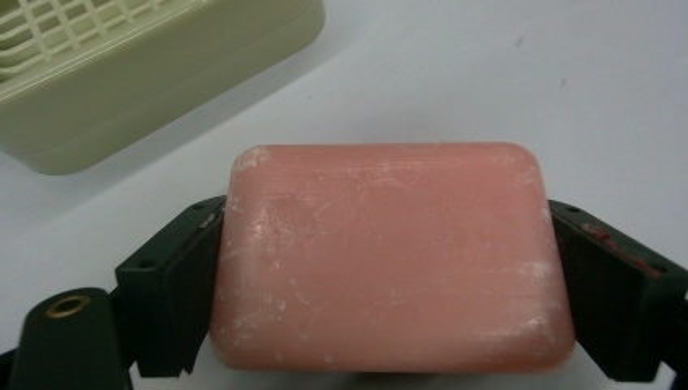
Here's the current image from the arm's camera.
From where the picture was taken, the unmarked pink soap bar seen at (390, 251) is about 2.8 inches away.
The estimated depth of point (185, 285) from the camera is 2.6 inches.
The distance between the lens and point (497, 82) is 4.9 inches.
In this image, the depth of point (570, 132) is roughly 4.6 inches.
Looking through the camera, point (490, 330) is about 2.6 inches away.
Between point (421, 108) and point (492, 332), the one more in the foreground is point (492, 332).
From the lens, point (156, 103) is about 4.6 inches away.
